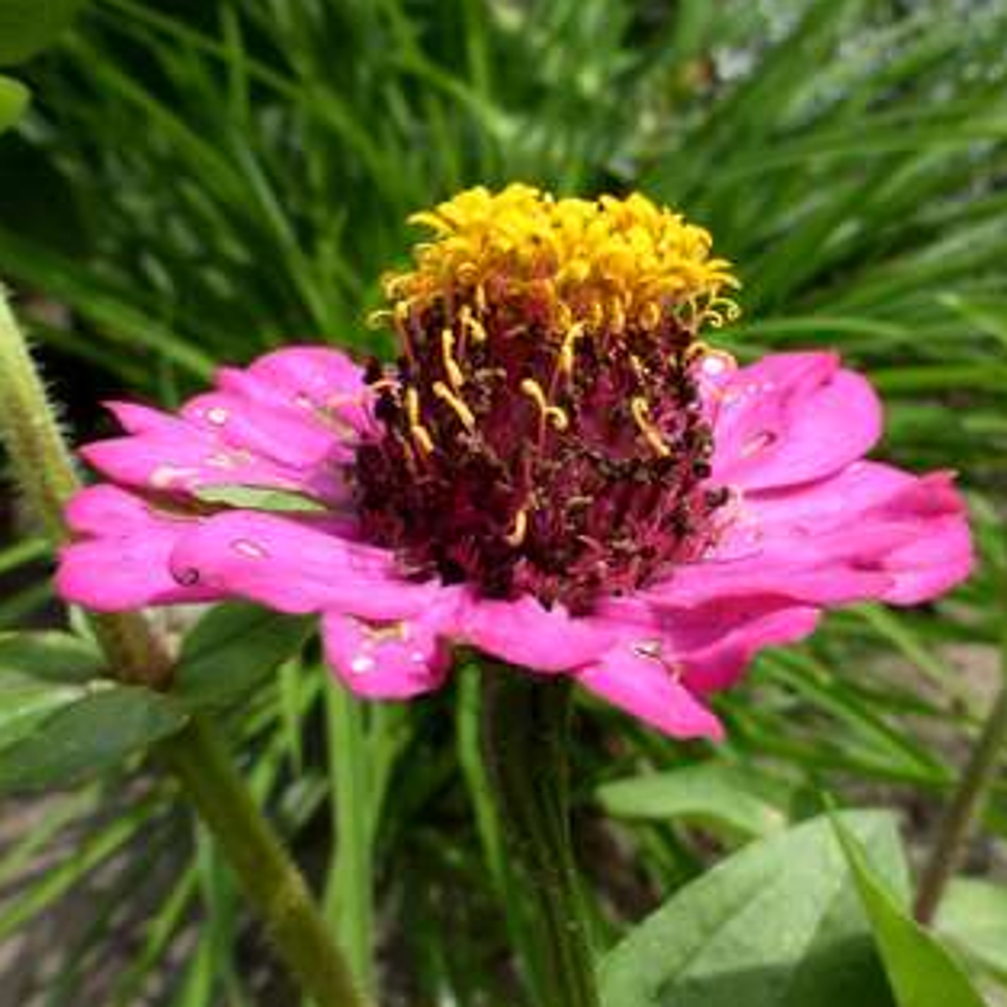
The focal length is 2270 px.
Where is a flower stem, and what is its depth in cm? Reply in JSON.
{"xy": [966, 806], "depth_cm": 23.1}
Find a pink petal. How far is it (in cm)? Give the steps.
Location: (835, 543)
Edge pixels: (646, 591), (966, 521)
Size in pixels = sqrt((966 - 646)^2 + (591 - 521)^2) = 328 px
True size: about 2.3 cm
Distance from the camera = focal length * true size / size in pixels = 2270 * 2.3 / 328 = 15.9 cm
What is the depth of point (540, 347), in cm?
16.8
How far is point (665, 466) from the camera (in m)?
0.165
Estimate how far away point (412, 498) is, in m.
0.163
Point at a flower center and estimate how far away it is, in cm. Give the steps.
Location: (546, 399)
Edge pixels: (505, 598), (585, 203)
Size in pixels = sqrt((585 - 505)^2 + (598 - 203)^2) = 403 px
True size: about 3.0 cm
Distance from the camera = focal length * true size / size in pixels = 2270 * 3.0 / 403 = 16.9 cm
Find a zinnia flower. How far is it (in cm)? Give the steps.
Location: (527, 476)
Edge pixels: (78, 495), (944, 476)
Size in pixels = sqrt((944 - 78)^2 + (495 - 476)^2) = 866 px
True size: about 6.3 cm
Distance from the camera = focal length * true size / size in pixels = 2270 * 6.3 / 866 = 16.5 cm
